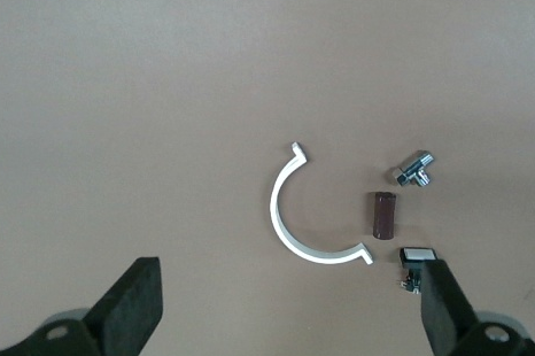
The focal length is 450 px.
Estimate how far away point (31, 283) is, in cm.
65.2
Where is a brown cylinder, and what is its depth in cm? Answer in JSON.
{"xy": [382, 231], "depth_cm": 61.6}
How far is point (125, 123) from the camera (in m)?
0.622
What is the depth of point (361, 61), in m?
0.611
